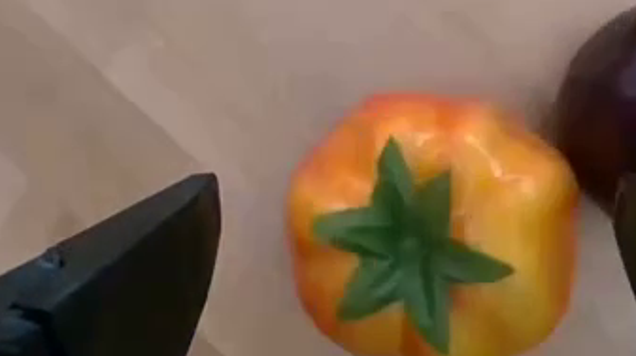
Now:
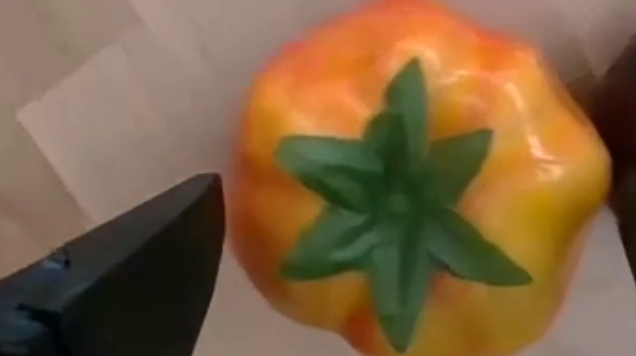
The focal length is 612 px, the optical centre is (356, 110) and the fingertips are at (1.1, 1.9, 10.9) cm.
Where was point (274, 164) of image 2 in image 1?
[314, 239]
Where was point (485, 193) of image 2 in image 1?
[471, 218]
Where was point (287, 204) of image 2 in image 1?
[331, 266]
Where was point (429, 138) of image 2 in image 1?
[413, 190]
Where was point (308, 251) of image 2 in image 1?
[354, 295]
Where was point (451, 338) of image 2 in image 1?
[480, 333]
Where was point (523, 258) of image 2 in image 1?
[515, 258]
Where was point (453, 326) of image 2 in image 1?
[477, 322]
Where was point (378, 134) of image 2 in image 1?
[380, 197]
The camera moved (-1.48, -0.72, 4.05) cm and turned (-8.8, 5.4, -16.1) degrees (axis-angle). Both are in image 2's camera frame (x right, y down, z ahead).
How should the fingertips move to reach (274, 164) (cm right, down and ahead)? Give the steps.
Same point in image 1: (314, 239)
Lens distortion: small
Corrected for the turn = (314, 239) rotated by (8.8, -5.4, 16.1) degrees = (236, 121)
Shift in y = 121 - 164 = -43 px
Pixels from centre = 121 - 110 = 11 px
Depth = (focal length * move down - pixels from centre * move ahead) / shift = (612 * (-0.72) - 11 * 4.05) / (-43) = (-440.64 - 44.55) / (-43) = -485.19 / (-43) = 11.3 cm
Right of the camera = (x - centre x) * depth / focal length = (274 - 356) * 11.3 / 612 = -1.5 cm
Down from the camera = (y - centre y) * depth / focal length = (164 - 110) * 11.3 / 612 = 1.0 cm
From the fingertips = (right, down, depth) - fingertips = (-1.5, 1.0, 11.3) - (1.1, 1.9, 10.9) = (-2.6, -0.9, 0.4) cm
Between the fingers? maybe
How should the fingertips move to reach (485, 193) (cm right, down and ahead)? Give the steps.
Same point in image 1: (471, 218)
Lens distortion: small
Corrected for the turn = (471, 218) rotated by (8.8, -5.4, 16.1) degrees = (391, 142)
Shift in x = 391 - 485 = -94 px
Pixels from centre = 391 - 356 = 35 px
Depth = (focal length * move right - pixels from centre * move ahead) / shift = (612 * (-1.48) - 35 * 4.05) / (-94) = (-905.76 - 141.75) / (-94) = -1047.51 / (-94) = 11.1 cm
Right of the camera = (x - centre x) * depth / focal length = (485 - 356) * 11.1 / 612 = 2.3 cm
Down from the camera = (y - centre y) * depth / focal length = (193 - 110) * 11.1 / 612 = 1.5 cm
From the fingertips = (right, down, depth) - fingertips = (2.3, 1.5, 11.1) - (1.1, 1.9, 10.9) = (1.2, -0.4, 0.2) cm
Between the fingers? yes
